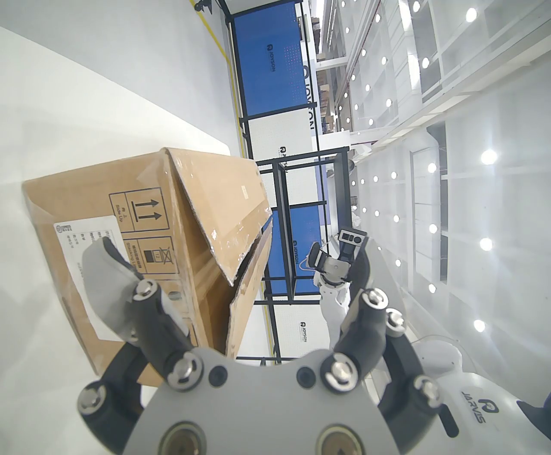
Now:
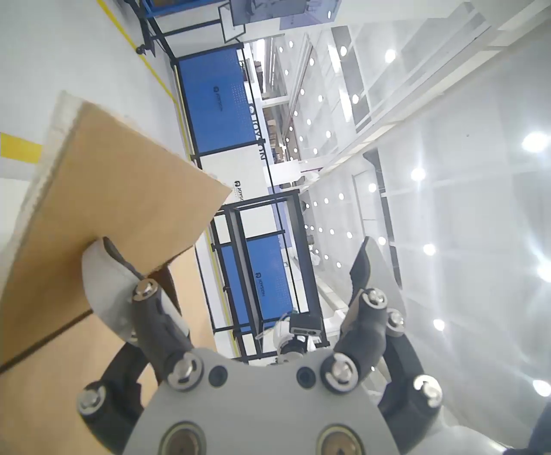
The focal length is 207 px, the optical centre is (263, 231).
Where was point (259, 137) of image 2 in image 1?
[311, 101]
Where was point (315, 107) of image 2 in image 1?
[376, 71]
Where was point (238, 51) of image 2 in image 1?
[297, 5]
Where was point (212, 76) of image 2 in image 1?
[267, 34]
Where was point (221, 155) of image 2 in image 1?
[270, 119]
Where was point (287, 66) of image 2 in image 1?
[348, 23]
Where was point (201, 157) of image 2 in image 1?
[249, 121]
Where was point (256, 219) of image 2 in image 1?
[298, 189]
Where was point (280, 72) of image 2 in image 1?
[339, 29]
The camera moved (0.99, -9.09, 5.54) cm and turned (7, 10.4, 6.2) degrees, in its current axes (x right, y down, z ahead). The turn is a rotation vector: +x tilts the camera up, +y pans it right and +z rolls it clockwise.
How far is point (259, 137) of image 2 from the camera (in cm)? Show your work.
In image 1: (311, 101)
Lens distortion: small
With the camera's turn undone = (311, 101) rotated by (-7, -10.4, -6.2) degrees = (259, 134)
Disparity in y = 134 - 137 = -3 px, too small to triangulate
Estimated depth ~ 310.3 cm
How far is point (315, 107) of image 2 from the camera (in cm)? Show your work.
In image 1: (376, 71)
Lens distortion: too large to triangulate
Estimated depth ~ 488.0 cm
